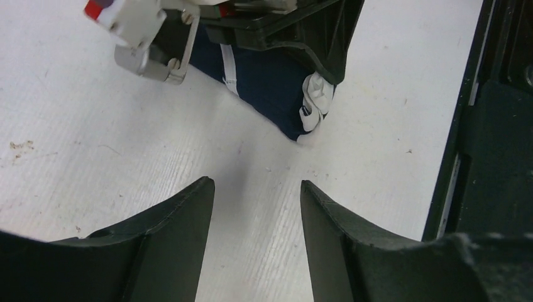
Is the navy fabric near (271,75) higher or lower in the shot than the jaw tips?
Higher
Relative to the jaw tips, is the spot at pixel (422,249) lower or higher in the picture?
Lower
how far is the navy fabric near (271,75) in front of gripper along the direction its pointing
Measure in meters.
0.116
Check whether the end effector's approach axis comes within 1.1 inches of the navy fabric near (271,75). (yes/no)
Yes
